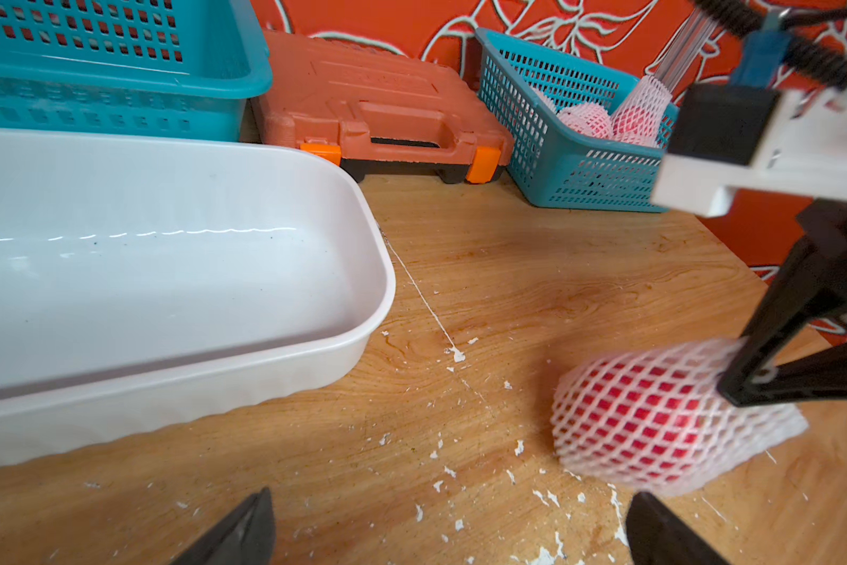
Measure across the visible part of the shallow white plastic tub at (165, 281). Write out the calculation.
Real span ≈ 16.0 cm
Edges: (166, 139), (166, 424)
Span in pixels = 424 - 139 = 285 px
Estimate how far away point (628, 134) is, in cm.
54.3
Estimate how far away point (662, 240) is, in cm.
51.1
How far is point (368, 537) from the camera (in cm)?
18.6
